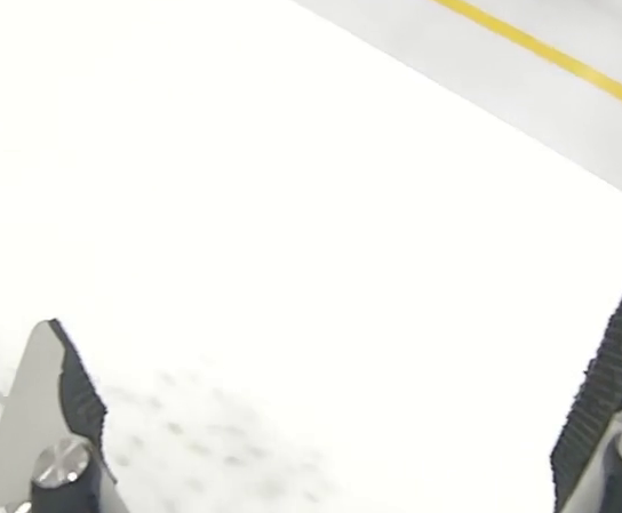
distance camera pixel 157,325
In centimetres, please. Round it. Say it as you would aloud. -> Twenty-six centimetres.
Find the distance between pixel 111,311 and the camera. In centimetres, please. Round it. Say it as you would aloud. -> Twenty-seven centimetres.
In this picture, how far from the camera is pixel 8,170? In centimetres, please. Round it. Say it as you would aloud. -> Thirty-one centimetres.
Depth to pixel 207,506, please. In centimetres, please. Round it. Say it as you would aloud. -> Twenty-two centimetres.
